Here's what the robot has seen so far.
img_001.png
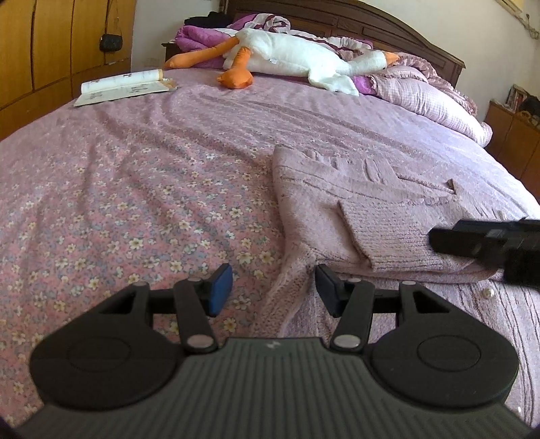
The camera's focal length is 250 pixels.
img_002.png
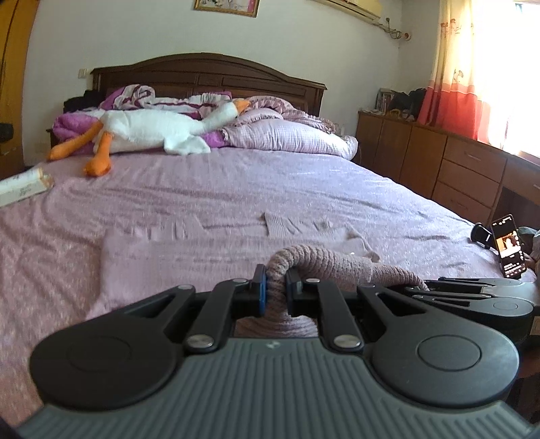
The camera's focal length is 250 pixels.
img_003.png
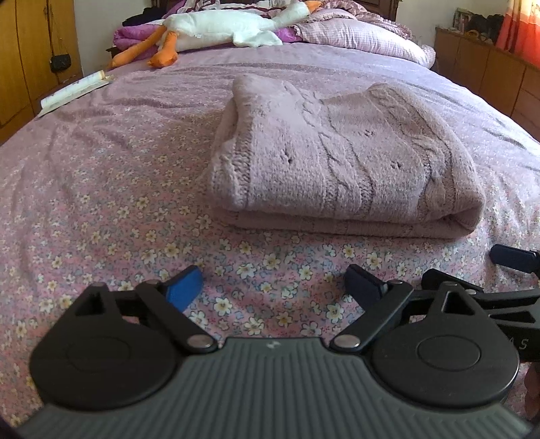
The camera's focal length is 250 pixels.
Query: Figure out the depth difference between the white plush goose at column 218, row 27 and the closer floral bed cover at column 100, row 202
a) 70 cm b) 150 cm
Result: a)
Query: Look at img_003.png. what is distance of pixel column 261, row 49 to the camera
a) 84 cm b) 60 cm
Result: a)
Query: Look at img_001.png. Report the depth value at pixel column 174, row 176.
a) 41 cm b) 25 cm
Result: b)
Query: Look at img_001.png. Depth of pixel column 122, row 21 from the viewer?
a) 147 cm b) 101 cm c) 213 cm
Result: a)
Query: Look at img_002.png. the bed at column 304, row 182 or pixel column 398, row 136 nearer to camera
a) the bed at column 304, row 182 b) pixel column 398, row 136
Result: a)
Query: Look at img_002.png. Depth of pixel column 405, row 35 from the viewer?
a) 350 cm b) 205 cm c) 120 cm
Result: b)
